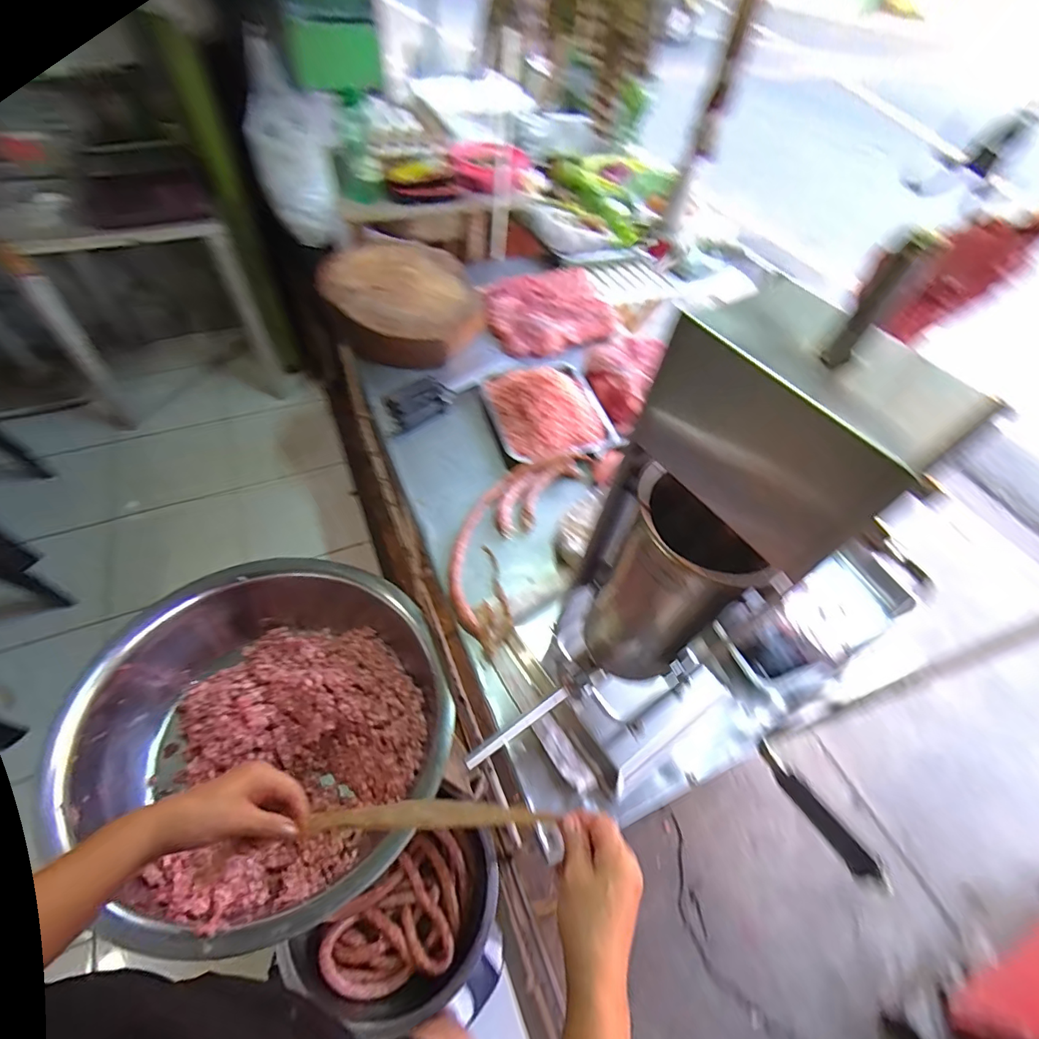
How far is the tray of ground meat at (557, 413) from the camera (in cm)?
110.8
